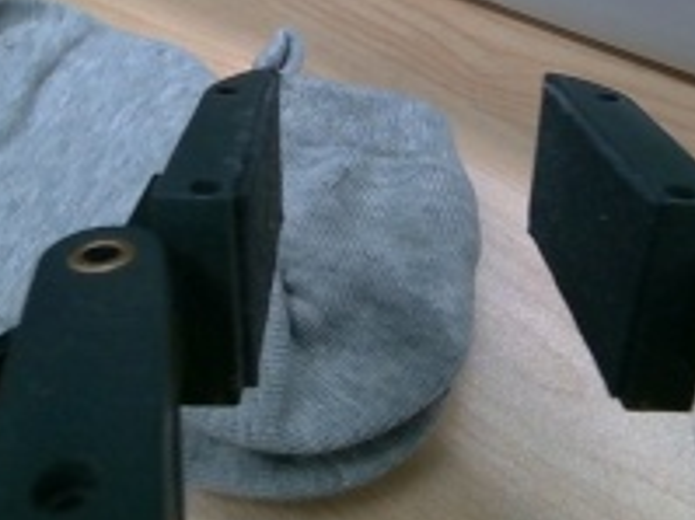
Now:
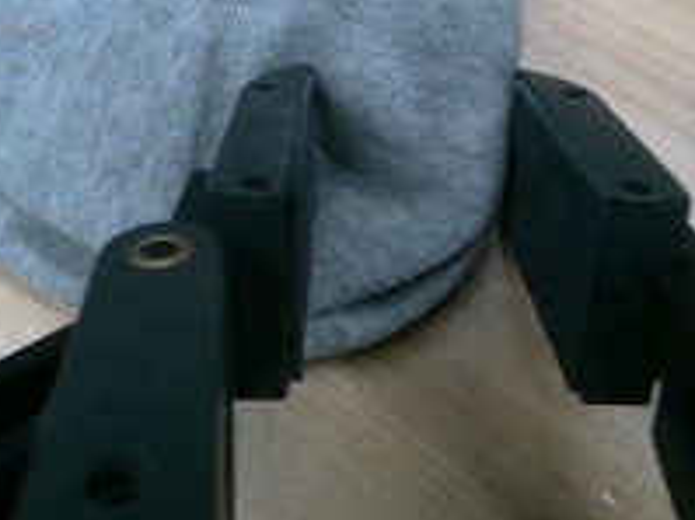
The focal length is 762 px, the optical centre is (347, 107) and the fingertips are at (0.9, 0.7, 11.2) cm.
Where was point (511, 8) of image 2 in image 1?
[472, 211]
